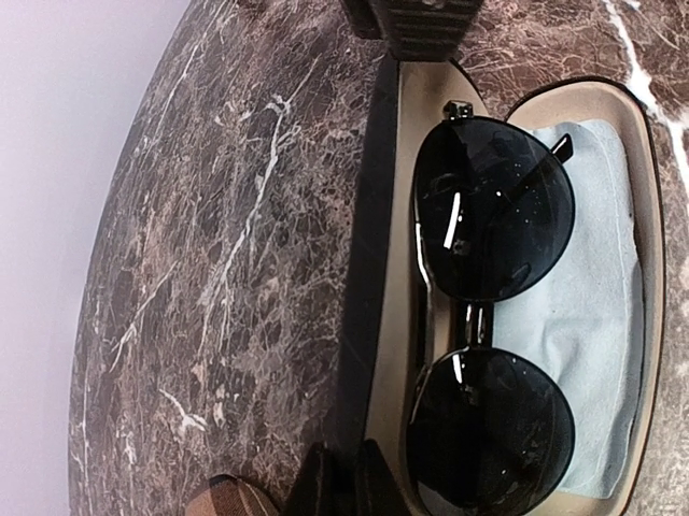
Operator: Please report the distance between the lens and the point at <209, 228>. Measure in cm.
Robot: Approx. 26.7 centimetres.
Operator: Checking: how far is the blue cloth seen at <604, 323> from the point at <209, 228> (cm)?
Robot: Approx. 25.3 centimetres.
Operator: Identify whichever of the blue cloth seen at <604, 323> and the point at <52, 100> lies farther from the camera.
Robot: The point at <52, 100>.
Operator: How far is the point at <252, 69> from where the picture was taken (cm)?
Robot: Approx. 29.4 centimetres.
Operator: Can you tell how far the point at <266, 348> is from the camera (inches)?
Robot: Approx. 8.0 inches.
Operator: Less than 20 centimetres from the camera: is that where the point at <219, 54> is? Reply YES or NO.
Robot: NO.
